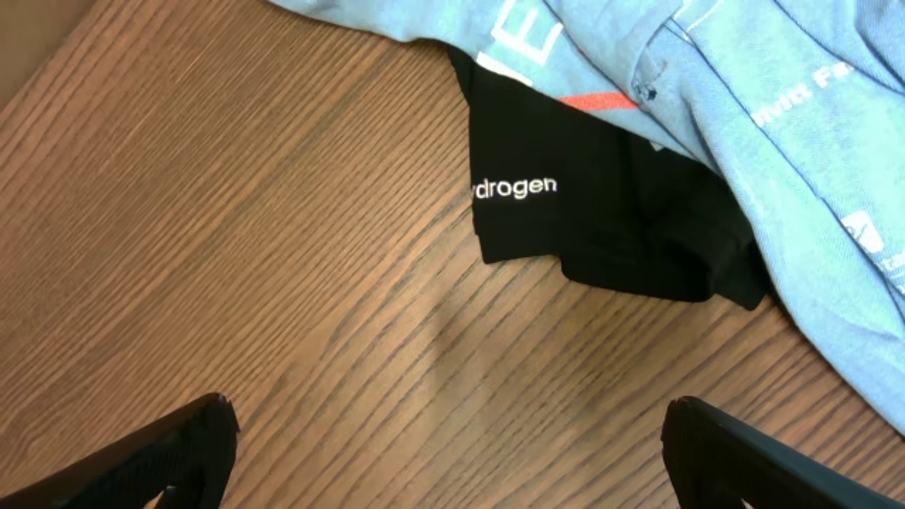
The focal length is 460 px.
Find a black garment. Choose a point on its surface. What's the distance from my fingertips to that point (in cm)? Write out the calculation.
Where the fingertips would meet: pixel (447, 421), depth ≈ 9.5 cm
Black garment: pixel (629, 211), depth ≈ 21.2 cm
Ahead = object depth − fingertip depth = 21.2 − 9.5 = 11.7 cm
Right of the fingertips ≈ 8.4 cm
Down from the fingertips ≈ -5.4 cm
Straight-line distance = √(ahead² + right² + down²) = √(11.7² + 8.4² + (-5.4)²) = 15.4 cm
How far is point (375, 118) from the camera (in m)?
0.25
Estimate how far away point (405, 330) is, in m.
0.24
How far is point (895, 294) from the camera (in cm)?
19.0
